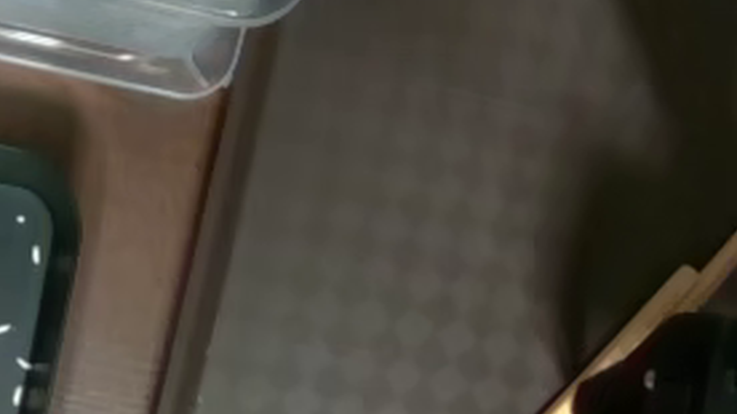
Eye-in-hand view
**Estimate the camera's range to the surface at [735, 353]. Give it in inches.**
9.7 in

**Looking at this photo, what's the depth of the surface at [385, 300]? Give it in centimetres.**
32.9 cm

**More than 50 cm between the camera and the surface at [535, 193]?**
No

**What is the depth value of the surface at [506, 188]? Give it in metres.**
0.347 m

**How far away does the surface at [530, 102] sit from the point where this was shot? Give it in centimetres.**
35.2 cm

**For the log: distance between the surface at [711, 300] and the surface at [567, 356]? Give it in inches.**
2.6 in

